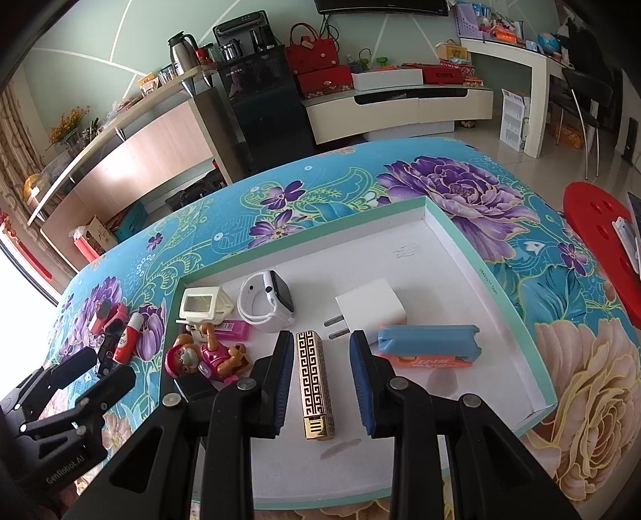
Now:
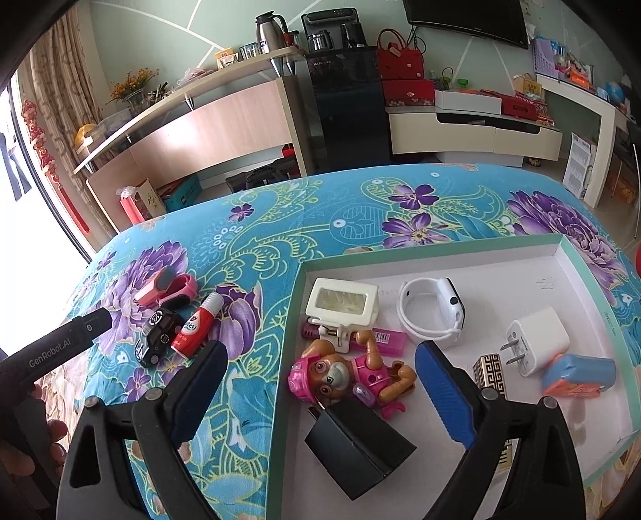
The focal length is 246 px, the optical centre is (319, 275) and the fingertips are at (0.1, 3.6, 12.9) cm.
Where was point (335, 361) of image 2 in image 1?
[188, 347]
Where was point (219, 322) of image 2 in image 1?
[142, 334]
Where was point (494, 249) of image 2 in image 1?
[343, 229]
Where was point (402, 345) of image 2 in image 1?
[242, 330]
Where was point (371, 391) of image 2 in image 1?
[210, 366]
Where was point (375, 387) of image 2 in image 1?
[214, 363]
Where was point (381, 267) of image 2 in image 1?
[236, 269]
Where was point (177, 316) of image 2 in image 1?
[115, 336]
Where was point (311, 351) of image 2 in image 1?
[176, 343]
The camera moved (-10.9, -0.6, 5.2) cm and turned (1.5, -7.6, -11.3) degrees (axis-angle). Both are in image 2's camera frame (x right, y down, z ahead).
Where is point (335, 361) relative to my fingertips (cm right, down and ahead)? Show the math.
In image 1: (188, 347)
Lens distortion: too large to triangulate
Depth ≈ 14.5 cm
Right of the camera ≈ 1.0 cm
Down from the camera ≈ 5.3 cm
Offset = (right, down, depth) - fingertips = (1.0, 5.3, 14.5) - (0.1, 3.6, 12.9) = (0.9, 1.7, 1.6) cm
Would the fingertips close on that exact spot? no
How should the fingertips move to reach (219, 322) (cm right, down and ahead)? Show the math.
In image 1: (142, 334)
Lens distortion: too large to triangulate
Depth ≈ 23.1 cm
Right of the camera ≈ -10.1 cm
Down from the camera ≈ 4.8 cm
Offset = (right, down, depth) - fingertips = (-10.1, 4.8, 23.1) - (0.1, 3.6, 12.9) = (-10.2, 1.2, 10.2) cm
Would the fingertips close on that exact spot? no
